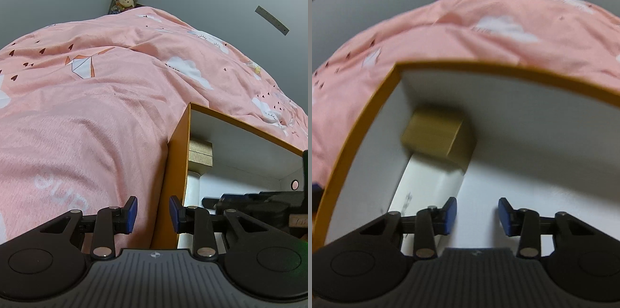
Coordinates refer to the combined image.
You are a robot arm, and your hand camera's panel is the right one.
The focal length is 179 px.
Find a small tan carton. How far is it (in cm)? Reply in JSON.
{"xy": [436, 139], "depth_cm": 16.1}
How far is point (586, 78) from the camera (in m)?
0.21
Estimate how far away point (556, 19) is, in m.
0.26
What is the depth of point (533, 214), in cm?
9.3
